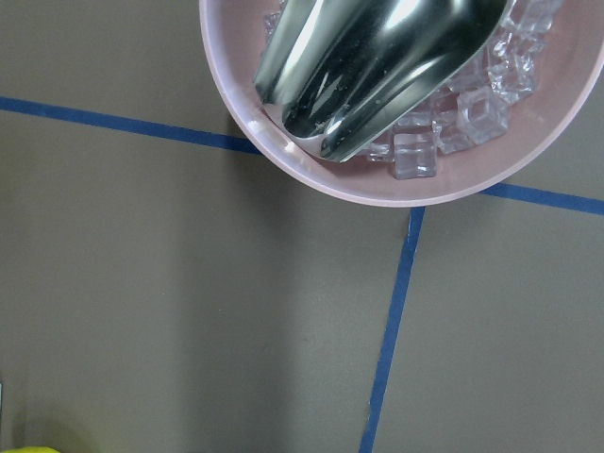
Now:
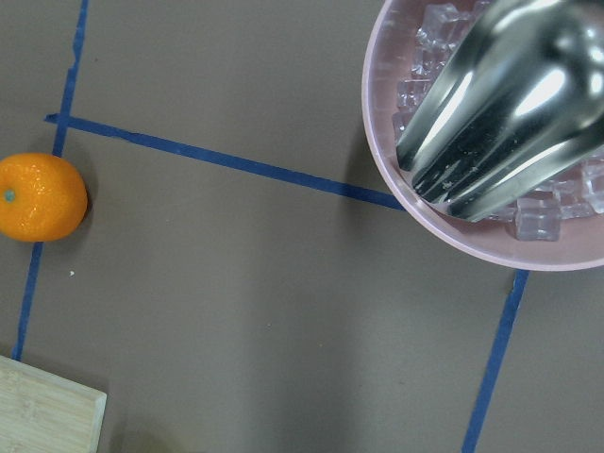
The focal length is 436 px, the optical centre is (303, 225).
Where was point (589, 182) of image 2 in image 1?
[465, 110]
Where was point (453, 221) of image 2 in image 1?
[326, 164]
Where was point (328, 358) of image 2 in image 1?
[229, 322]
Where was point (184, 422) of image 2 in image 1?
[87, 404]
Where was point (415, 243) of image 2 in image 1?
[307, 193]
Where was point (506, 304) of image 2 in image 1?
[403, 249]
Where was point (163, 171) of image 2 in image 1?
[31, 137]
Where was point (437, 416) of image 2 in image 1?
[344, 370]
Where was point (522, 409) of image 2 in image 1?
[427, 354]
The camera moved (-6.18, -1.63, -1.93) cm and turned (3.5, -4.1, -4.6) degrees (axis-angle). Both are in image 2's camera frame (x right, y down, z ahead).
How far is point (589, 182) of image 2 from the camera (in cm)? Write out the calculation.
Same point in image 1: (465, 110)
Lens distortion: small
Corrected for the turn = (465, 110) rotated by (-3.5, 4.1, 4.6) degrees = (507, 150)
Shift in x = 507 − 589 = -82 px
Pixels from centre = 507 − 303 = 204 px
Depth = (focal length × move right − pixels from centre × move ahead) ÷ shift = (436 × (-6.18) − 204 × (-1.93)) ÷ (-82) = (-2694.48 − (-393.72)) ÷ (-82) = -2300.76 ÷ (-82) = 28.1 cm
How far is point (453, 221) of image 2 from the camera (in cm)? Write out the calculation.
Same point in image 1: (326, 164)
Lens distortion: small
Corrected for the turn = (326, 164) rotated by (-3.5, 4.1, 4.6) degrees = (361, 194)
Shift in x = 361 − 453 = -92 px
Pixels from centre = 361 − 303 = 58 px
Depth = (focal length × move right − pixels from centre × move ahead) ÷ shift = (436 × (-6.18) − 58 × (-1.93)) ÷ (-92) = (-2694.48 − (-111.94)) ÷ (-92) = -2582.54 ÷ (-92) = 28.1 cm
